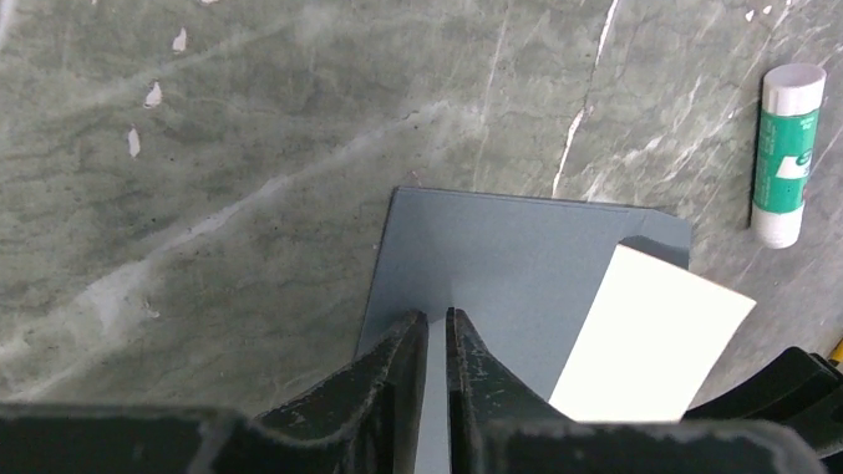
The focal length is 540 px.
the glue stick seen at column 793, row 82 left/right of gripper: right
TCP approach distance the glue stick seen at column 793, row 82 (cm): 9.3
